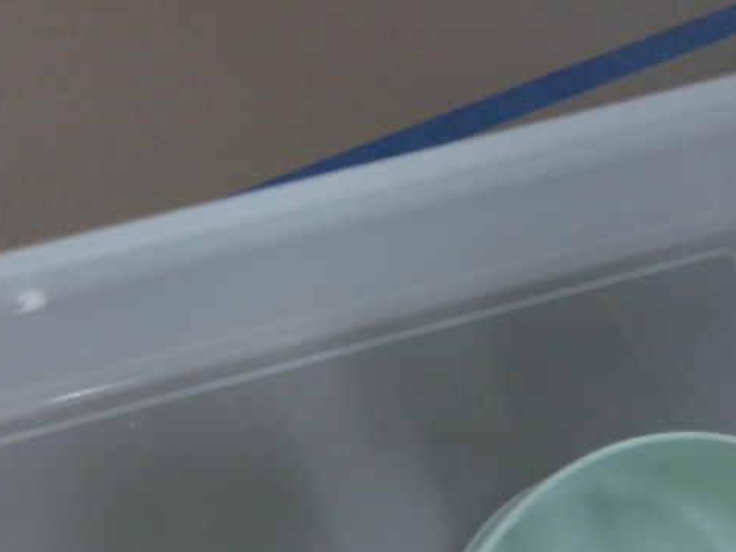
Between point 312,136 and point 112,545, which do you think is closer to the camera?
point 112,545

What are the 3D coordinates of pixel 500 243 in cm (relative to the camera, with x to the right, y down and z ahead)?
(3.4, -0.8, 18.3)

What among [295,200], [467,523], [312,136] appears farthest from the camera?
[312,136]

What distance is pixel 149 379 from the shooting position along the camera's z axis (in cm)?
21.1

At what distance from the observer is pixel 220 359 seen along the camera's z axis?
0.212 m

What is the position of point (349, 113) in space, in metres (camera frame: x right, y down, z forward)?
(-0.006, -0.052, 0.233)

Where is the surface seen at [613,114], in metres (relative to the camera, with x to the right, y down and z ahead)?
(0.042, -0.028, 0.122)

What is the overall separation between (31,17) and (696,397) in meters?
0.244

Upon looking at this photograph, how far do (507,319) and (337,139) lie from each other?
3.09 inches

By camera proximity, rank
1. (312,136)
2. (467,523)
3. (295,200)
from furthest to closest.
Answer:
(312,136) → (467,523) → (295,200)

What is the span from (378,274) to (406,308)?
0.034m

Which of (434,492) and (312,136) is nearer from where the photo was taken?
(434,492)

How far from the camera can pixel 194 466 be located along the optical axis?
207mm

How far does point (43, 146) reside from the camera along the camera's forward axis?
9.15 inches

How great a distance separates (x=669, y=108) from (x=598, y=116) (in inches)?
0.48

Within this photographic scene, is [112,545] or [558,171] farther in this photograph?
[112,545]

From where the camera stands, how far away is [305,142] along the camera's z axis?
231 mm

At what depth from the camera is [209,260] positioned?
0.444 ft

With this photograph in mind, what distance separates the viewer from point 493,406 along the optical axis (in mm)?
209

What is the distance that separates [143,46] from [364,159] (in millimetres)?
82

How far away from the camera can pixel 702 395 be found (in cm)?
20.8

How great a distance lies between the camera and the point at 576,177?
14.5 centimetres

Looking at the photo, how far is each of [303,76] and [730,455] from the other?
16.8 cm
